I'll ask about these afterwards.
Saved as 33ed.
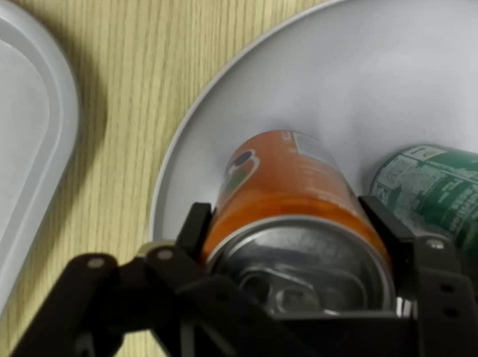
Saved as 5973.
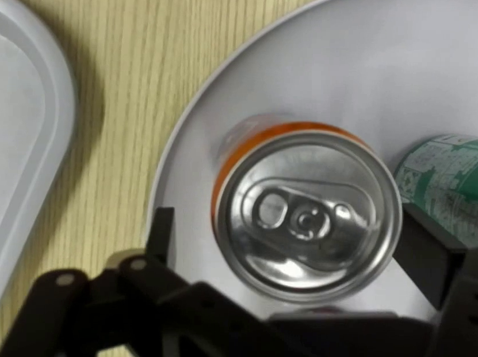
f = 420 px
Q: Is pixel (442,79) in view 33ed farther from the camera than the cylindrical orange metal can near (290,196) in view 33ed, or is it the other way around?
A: Pixel (442,79) in view 33ed, I'd say.
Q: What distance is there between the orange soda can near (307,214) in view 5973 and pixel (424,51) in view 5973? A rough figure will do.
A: My estimate is 0.13 m.
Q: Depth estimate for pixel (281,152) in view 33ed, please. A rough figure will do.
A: About 0.17 m.
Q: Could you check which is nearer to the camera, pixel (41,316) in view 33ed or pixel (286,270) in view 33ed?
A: Pixel (41,316) in view 33ed is closest.
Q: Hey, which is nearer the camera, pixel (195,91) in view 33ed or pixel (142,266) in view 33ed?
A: Pixel (142,266) in view 33ed is nearer the lens.
